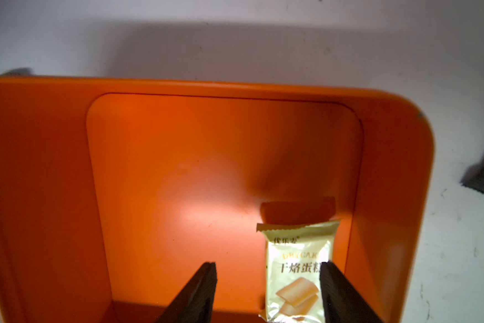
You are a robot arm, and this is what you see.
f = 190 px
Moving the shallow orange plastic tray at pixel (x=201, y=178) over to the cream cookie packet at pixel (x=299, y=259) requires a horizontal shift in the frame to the right.
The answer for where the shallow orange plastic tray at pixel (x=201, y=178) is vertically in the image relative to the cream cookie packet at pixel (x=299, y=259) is up.
